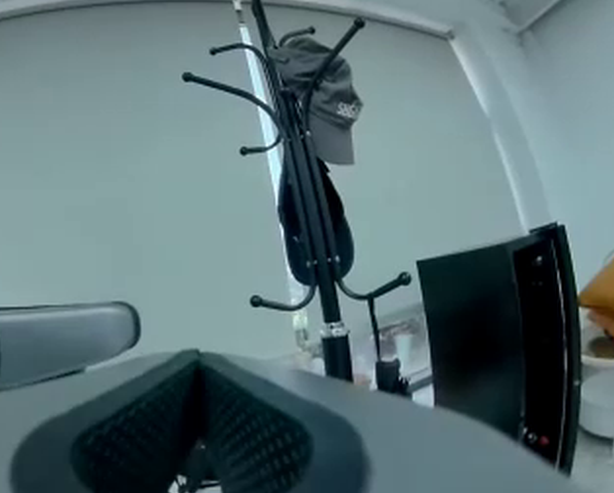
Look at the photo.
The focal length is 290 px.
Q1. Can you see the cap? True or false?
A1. true

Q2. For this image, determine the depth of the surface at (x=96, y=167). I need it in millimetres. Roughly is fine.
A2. about 900 mm

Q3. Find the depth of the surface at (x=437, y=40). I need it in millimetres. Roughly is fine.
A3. about 2006 mm

